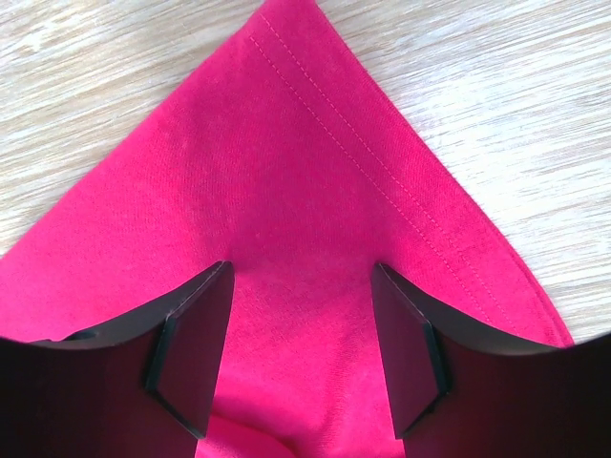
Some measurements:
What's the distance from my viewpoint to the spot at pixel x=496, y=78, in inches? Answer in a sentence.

The depth is 4.8 inches.

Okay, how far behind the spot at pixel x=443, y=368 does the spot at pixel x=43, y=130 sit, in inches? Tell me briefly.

About 2.8 inches.

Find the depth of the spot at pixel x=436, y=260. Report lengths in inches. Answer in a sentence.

It's roughly 5.7 inches from the lens.

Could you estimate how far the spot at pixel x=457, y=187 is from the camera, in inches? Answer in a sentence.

It's about 5.3 inches away.

